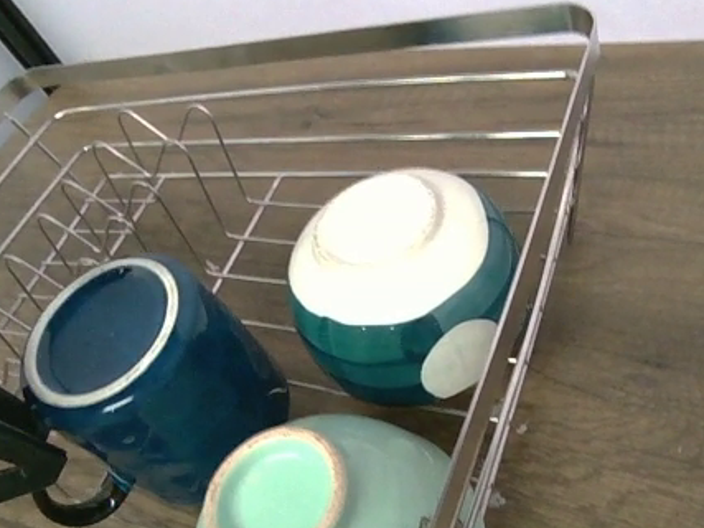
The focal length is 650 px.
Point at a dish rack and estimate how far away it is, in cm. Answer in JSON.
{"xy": [168, 187], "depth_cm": 51.6}
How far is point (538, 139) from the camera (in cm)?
40.5
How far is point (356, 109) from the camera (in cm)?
49.0
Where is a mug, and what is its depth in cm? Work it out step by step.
Pixel: (144, 368)
Edge pixels: (78, 444), (226, 310)
Size in pixels = sqrt((226 - 78)^2 + (444 - 310)^2) = 200 px
Actual size ≈ 7.6 cm
Depth = focal length * actual size / size in pixels = 650 * 7.6 / 200 = 24.7 cm
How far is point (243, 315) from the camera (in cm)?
40.3
